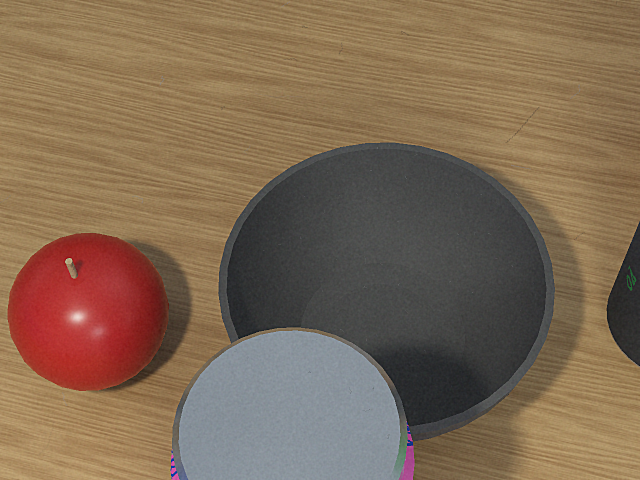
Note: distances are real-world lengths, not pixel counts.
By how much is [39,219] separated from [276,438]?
228mm

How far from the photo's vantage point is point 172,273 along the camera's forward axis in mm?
473

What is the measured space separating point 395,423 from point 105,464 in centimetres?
17.0

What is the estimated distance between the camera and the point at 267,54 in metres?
0.533

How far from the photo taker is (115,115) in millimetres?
516

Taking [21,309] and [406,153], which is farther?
[406,153]

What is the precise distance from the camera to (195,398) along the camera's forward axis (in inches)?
11.90

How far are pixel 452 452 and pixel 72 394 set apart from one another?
148 mm

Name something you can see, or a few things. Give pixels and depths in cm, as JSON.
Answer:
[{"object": "bowl", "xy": [398, 273], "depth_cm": 46.5}]

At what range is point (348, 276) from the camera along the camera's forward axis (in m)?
0.465

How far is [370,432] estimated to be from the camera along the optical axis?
29.6 centimetres

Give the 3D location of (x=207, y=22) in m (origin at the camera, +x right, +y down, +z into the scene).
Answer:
(-0.053, -0.103, 0.544)

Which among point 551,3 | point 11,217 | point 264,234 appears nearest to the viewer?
point 264,234

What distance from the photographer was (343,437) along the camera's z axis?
11.65 inches

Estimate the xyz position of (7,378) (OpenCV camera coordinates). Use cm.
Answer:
(-12.3, 5.4, 44.9)

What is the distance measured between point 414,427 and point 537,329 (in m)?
0.059

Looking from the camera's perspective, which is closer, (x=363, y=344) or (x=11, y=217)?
(x=363, y=344)

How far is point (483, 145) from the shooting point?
1.652 feet
